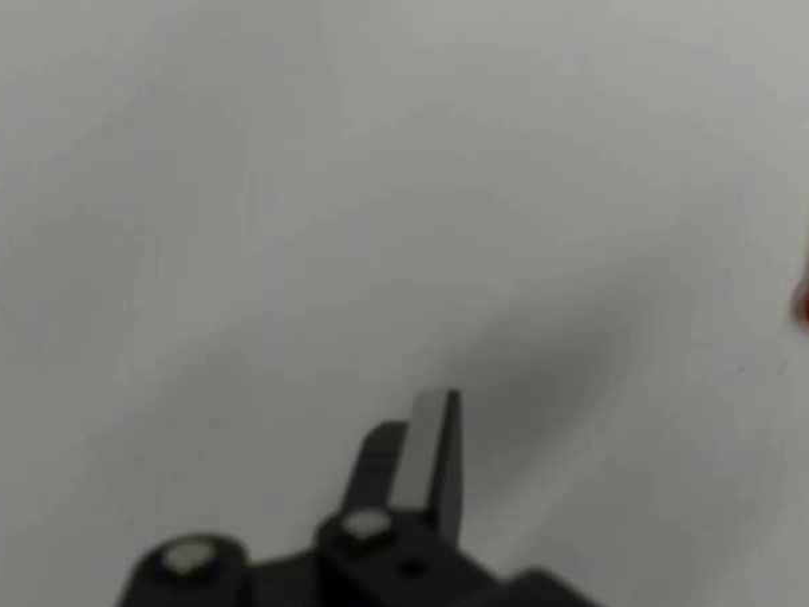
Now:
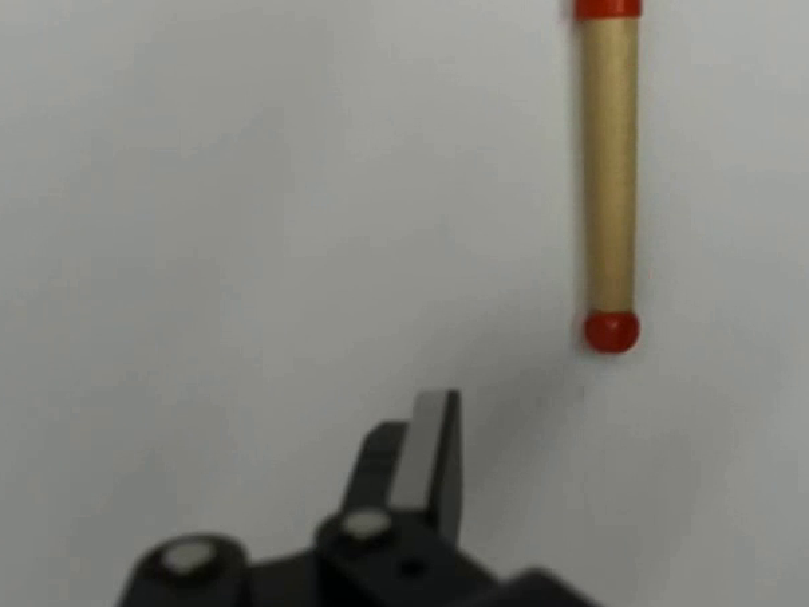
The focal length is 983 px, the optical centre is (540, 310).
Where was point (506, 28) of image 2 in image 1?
out of view
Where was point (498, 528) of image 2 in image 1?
[669, 491]
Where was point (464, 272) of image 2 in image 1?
[700, 224]
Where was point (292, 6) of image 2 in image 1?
out of view
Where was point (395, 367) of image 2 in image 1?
[611, 307]
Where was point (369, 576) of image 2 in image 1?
on the gripper
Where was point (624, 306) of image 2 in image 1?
out of view
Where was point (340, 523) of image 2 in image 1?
on the gripper
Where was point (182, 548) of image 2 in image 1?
on the gripper
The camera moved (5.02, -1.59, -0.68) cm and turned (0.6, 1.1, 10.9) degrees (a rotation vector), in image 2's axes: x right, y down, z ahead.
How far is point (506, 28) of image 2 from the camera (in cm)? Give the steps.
Match in image 1: out of view, so can't triangulate
Depth: about 24.1 cm
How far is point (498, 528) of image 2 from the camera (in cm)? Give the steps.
Match in image 1: (669, 491)
Lens distortion: small
Without the rotation = (669, 491) rotated by (-0.6, -1.1, -10.9) degrees = (683, 475)
Disparity in x = 683 - 498 = 185 px
Pixels from centre = 683 - 540 = 143 px
Depth = (focal length * move right - pixels from centre * move ahead) / disparity = (983 * 5.02 - 143 * (-0.68)) / 185 = (4934.66 - (-97.24)) / 185 = 5031.9 / 185 = 27.2 cm
